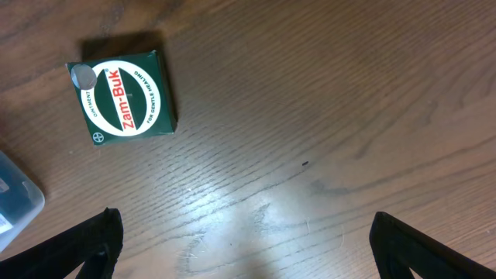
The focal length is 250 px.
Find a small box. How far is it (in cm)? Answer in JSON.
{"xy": [126, 105], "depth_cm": 18.3}
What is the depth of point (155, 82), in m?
0.180
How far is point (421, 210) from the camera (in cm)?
28.9
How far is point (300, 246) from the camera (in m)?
0.285
